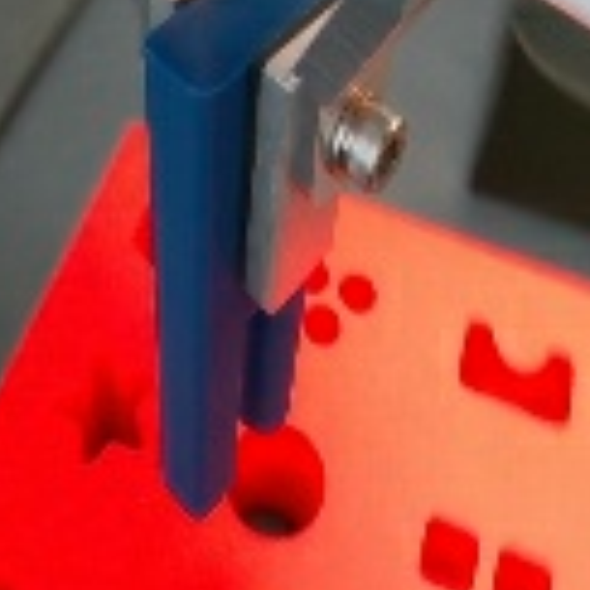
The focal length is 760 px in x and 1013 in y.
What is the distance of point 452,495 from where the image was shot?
275 millimetres

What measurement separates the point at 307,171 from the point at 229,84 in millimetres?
16

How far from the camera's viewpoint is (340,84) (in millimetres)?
115

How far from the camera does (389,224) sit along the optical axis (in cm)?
33.6

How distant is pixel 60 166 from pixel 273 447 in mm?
192

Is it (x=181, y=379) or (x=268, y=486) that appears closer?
(x=181, y=379)

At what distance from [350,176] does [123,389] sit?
0.634 feet

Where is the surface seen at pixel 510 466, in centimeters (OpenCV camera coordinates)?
(7.7, 4.7, 28.3)

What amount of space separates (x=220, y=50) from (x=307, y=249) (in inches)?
1.33

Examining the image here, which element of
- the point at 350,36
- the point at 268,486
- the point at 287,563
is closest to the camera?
the point at 350,36

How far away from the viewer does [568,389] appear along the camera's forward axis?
30.8cm

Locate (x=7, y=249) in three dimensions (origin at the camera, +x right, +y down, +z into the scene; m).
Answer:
(-0.146, -0.018, 0.373)

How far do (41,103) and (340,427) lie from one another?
9.75 inches

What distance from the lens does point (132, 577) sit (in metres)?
0.247

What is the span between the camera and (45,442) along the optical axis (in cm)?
26.8

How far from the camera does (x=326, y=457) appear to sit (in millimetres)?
277

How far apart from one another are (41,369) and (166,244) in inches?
6.57

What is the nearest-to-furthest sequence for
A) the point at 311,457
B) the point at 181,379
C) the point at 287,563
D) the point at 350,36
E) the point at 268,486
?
the point at 350,36 < the point at 181,379 < the point at 287,563 < the point at 311,457 < the point at 268,486

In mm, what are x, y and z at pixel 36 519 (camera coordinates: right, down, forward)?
(-90, 59, 253)

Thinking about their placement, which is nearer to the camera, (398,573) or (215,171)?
(215,171)

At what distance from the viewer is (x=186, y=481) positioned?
0.176 metres

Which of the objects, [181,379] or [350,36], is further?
[181,379]

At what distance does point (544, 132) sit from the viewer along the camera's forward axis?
1.283 feet
